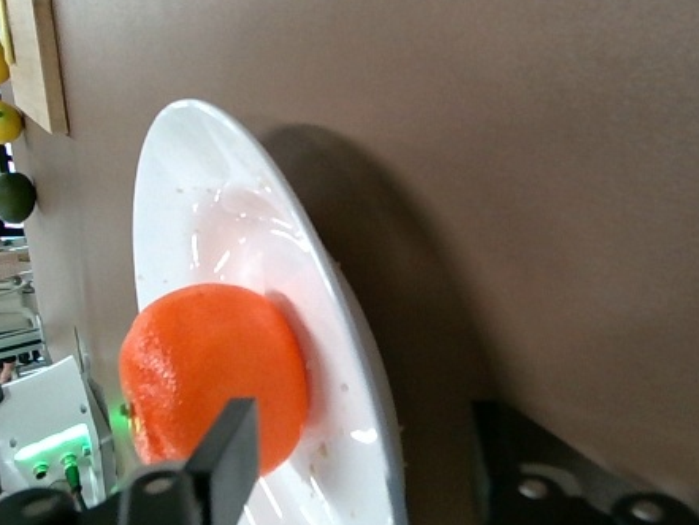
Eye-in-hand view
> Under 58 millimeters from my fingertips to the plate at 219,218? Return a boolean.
False
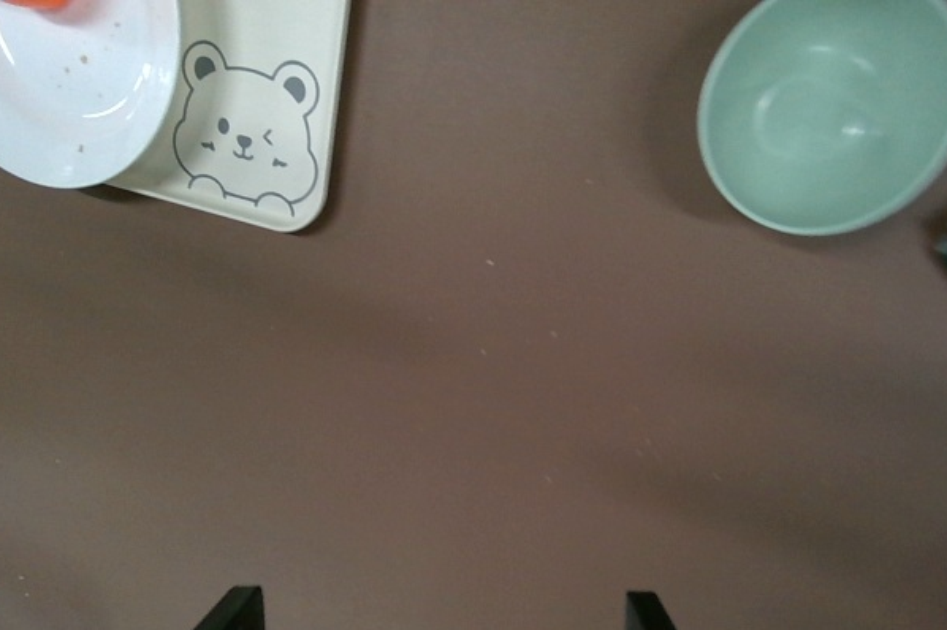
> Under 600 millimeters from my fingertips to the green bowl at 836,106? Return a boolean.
True
